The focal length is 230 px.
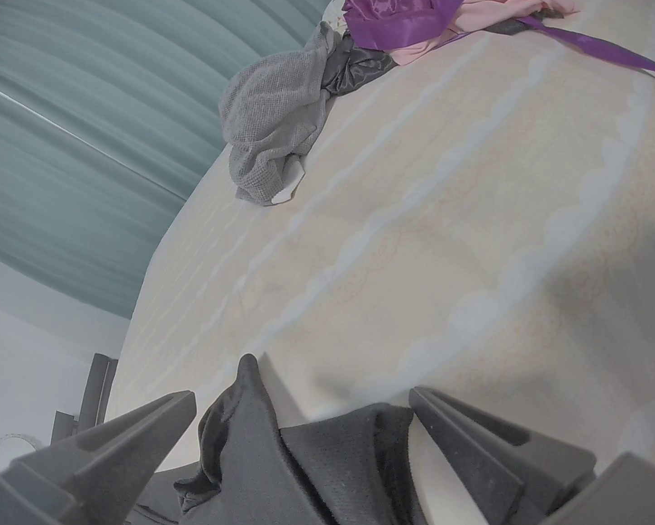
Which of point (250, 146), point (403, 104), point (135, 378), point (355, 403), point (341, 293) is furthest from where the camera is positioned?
point (135, 378)

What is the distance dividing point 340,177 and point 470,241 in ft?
0.424

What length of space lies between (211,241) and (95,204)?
1587mm

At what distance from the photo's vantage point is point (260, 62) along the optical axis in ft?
0.868

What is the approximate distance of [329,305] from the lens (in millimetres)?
143

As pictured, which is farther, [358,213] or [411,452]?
[358,213]

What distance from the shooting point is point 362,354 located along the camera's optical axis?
11.4cm

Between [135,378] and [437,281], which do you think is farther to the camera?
[135,378]

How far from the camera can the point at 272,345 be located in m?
0.158

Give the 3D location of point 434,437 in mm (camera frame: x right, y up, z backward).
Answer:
(41, -62, -69)

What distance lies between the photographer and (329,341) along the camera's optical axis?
13.0cm

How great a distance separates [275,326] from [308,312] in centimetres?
3.3

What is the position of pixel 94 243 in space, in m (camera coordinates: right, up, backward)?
(-1.753, 0.182, -1.260)

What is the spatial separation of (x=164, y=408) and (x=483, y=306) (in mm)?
131

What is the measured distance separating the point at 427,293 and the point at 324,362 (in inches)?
2.60

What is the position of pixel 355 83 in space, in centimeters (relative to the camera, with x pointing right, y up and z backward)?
(4.3, 23.7, -27.2)

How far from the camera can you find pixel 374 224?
15.0 centimetres

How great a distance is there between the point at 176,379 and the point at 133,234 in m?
1.683

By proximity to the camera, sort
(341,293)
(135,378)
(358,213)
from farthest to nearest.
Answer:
(135,378) → (358,213) → (341,293)

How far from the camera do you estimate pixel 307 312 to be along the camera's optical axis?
153mm

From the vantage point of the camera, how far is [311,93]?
28.0 centimetres

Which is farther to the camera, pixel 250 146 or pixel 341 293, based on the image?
pixel 250 146

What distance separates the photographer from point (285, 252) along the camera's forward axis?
0.203 meters
